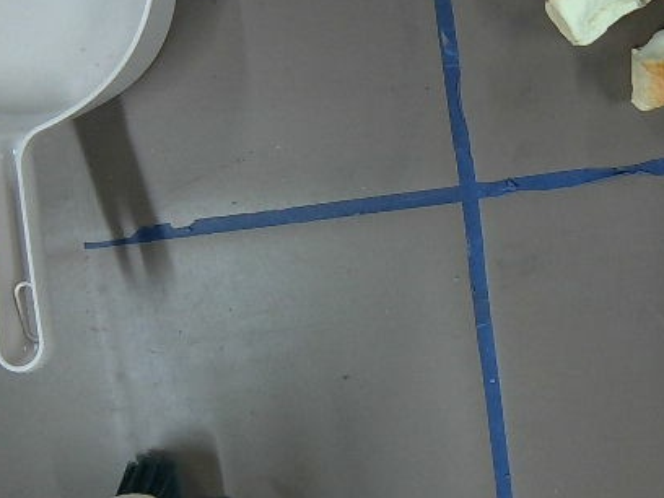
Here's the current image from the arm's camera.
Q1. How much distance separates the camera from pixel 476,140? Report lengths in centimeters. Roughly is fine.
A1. The camera sees pixel 476,140 at a depth of 45 cm.

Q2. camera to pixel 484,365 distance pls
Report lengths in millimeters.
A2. Along the camera's viewing axis, pixel 484,365 is 476 mm out.

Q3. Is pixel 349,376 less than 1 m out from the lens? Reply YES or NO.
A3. YES

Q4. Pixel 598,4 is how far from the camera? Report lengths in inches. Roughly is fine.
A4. The distance from the camera to pixel 598,4 is 15 in.

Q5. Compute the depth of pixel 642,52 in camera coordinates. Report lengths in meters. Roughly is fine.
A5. From the viewpoint of this photo, pixel 642,52 is 0.41 m away.

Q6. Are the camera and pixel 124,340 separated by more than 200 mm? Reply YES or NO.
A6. YES

